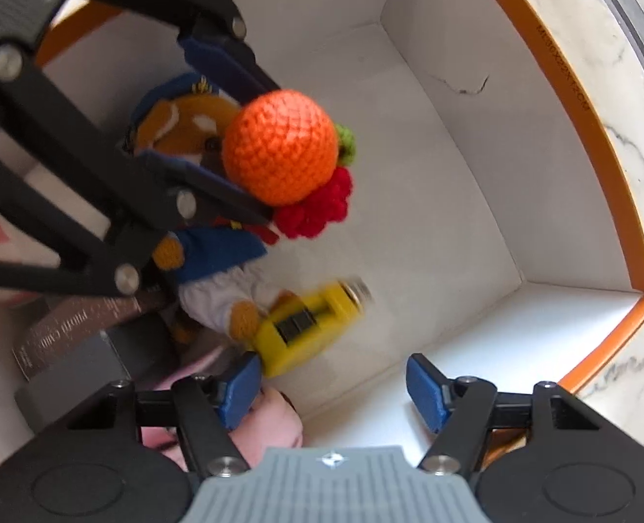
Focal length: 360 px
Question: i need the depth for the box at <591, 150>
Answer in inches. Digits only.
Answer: 5.2

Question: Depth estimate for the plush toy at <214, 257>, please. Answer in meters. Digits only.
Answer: 0.173

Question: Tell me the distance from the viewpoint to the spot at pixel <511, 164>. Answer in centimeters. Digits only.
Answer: 19.2

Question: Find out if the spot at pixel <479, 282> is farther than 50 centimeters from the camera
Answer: no

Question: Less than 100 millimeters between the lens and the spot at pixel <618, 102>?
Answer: no

